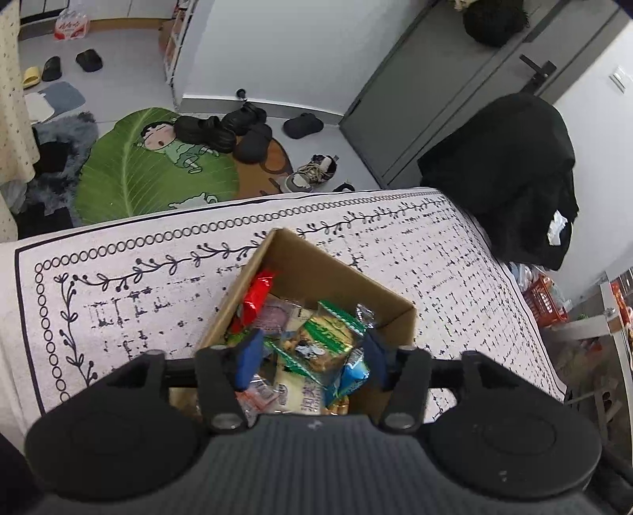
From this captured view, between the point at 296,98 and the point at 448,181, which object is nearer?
the point at 448,181

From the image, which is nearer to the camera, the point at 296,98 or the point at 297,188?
the point at 297,188

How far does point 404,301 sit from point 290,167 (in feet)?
3.29

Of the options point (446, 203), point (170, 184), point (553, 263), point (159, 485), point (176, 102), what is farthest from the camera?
point (176, 102)

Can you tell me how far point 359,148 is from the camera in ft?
4.84

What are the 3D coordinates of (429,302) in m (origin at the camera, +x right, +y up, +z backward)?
(0.174, -0.058, -0.415)

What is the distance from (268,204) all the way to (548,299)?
2.260ft

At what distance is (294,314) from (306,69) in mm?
1259

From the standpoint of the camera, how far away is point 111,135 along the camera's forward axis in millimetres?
799

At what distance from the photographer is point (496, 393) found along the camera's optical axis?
0.06 meters

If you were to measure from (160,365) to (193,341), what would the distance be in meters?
0.18

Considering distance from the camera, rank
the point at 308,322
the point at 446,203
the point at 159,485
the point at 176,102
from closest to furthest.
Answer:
the point at 159,485 < the point at 308,322 < the point at 446,203 < the point at 176,102

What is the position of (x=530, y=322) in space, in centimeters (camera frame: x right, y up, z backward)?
(50.8, -13.5, -54.1)

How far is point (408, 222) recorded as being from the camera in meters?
0.49

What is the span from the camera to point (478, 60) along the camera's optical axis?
33.77 inches

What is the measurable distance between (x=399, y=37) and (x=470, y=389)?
1591 millimetres

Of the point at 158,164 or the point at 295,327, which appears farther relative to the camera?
the point at 158,164

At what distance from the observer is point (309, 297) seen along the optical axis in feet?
0.95

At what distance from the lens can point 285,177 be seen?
3.598 ft

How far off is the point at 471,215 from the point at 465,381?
0.66 metres

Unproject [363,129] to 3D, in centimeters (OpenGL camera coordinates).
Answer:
(26.6, 71.5, -143.3)

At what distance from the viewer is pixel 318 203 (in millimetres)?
404

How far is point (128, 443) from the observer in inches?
1.75
